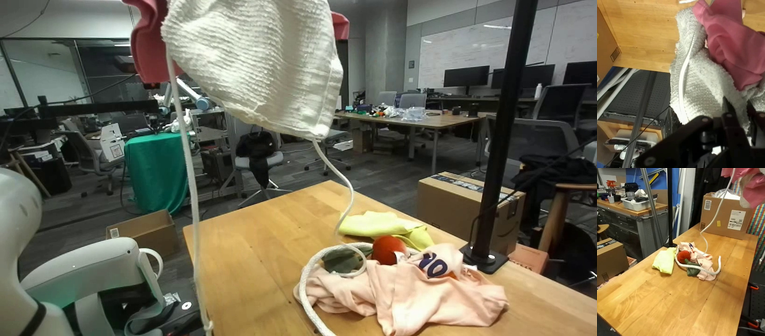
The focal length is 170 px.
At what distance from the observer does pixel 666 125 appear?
1.461 m

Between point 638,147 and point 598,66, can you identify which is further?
point 638,147

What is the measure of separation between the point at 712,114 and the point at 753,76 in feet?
0.179

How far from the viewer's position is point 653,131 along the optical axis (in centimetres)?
138.1

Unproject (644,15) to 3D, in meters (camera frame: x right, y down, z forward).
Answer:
(-0.151, -0.293, 0.758)

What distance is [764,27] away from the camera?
665 millimetres

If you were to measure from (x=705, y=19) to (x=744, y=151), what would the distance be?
14.0 centimetres

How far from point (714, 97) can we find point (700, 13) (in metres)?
0.091

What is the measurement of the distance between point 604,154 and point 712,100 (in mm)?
1976

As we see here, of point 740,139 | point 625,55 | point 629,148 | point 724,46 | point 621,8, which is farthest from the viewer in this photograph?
point 629,148

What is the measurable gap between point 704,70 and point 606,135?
190.0 cm

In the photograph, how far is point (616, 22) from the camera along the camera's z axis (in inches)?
32.33

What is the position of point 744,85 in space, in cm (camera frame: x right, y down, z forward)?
(6.1, 0.1, 15.9)

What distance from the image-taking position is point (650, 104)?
1539 mm

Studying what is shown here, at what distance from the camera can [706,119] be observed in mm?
120

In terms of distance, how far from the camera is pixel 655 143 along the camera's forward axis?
1333 millimetres

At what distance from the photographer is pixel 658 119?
1.422 m

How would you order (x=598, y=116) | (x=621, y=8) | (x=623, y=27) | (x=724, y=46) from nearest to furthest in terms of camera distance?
(x=724, y=46) → (x=621, y=8) → (x=623, y=27) → (x=598, y=116)

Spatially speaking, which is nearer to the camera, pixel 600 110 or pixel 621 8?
pixel 621 8

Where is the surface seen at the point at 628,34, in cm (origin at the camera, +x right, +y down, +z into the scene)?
(-24.4, -23.4, 85.4)

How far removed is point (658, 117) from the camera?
4.693 feet

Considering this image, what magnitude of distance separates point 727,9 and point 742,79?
0.080m
